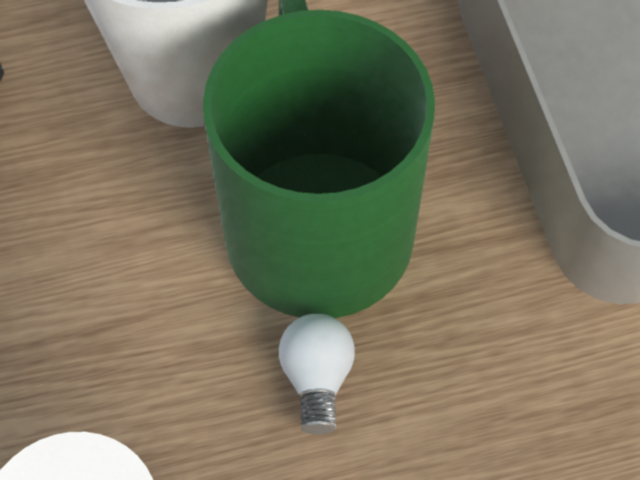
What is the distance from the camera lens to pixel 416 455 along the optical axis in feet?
1.380

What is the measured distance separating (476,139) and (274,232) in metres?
0.141

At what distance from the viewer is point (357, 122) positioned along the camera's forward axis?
45.2 cm

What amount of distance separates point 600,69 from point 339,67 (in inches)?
5.79

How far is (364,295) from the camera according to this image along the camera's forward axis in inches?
17.19

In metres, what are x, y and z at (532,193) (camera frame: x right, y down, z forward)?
(0.093, -0.020, 0.471)

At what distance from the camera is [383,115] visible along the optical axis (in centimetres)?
43.6

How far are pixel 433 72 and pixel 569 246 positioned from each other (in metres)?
0.115

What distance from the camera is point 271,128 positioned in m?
0.452

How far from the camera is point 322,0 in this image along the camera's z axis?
20.72 inches

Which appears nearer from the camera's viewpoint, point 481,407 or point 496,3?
point 481,407

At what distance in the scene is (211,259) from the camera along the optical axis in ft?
1.511

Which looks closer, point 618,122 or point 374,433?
point 374,433

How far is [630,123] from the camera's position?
1.604 ft

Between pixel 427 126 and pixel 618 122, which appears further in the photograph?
pixel 618 122

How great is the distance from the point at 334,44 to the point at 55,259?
15.3 centimetres

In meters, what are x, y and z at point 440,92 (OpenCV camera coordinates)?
(0.056, -0.068, 0.501)
